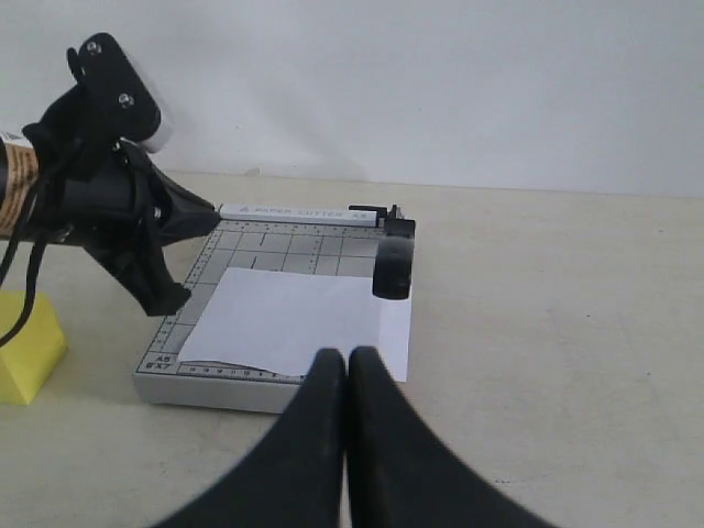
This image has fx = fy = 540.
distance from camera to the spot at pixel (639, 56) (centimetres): 57
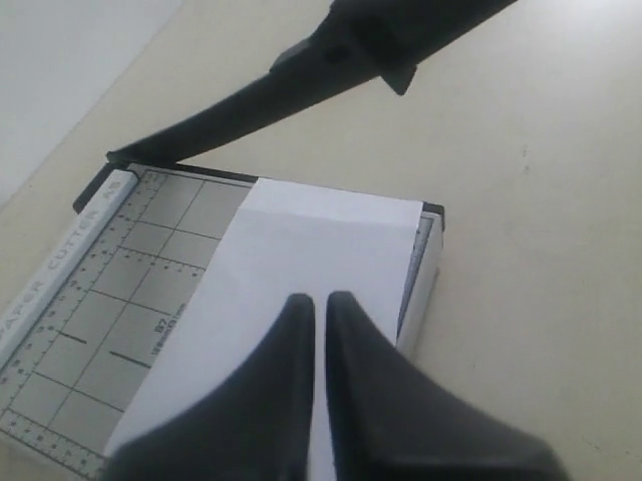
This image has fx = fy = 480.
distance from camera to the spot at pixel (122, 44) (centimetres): 49
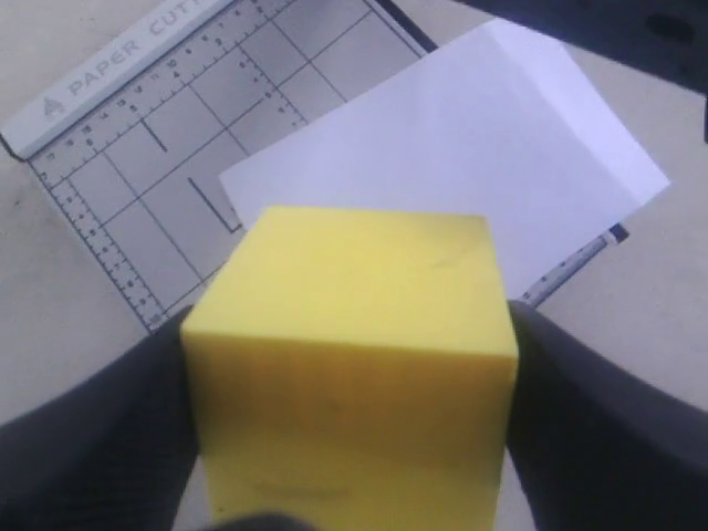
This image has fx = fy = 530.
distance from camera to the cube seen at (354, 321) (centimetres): 10
